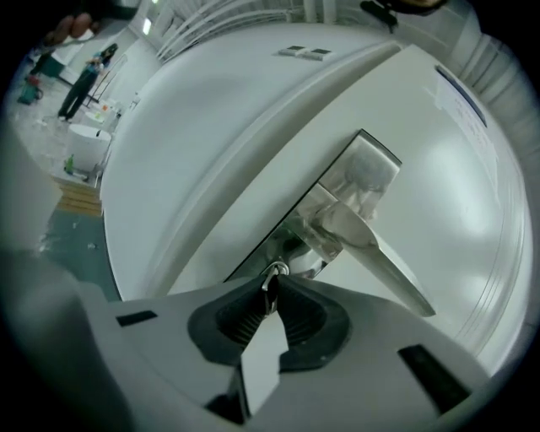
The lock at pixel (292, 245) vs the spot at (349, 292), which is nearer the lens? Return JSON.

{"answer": "spot at (349, 292)"}

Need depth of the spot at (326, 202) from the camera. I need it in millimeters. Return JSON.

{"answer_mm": 126}

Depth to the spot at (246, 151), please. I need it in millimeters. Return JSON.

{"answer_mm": 208}

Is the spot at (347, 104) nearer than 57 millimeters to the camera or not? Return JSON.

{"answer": false}

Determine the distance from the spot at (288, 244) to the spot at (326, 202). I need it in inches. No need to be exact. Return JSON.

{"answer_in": 2}

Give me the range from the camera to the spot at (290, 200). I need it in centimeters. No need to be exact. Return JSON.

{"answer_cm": 14}

